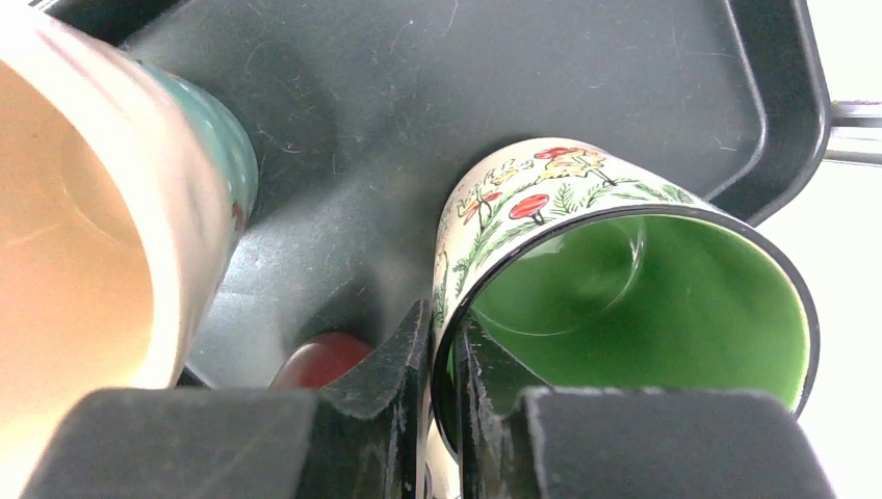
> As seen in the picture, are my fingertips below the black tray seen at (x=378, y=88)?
Yes.
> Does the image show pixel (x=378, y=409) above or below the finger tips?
In the image, pixel (x=378, y=409) is below the finger tips.
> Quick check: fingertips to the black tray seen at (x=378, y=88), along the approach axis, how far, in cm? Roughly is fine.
Roughly 10 centimetres.
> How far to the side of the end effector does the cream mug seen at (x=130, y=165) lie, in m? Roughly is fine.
Estimate: 0.04 metres to the left.
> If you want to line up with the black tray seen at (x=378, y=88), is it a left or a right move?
I'm going with left.
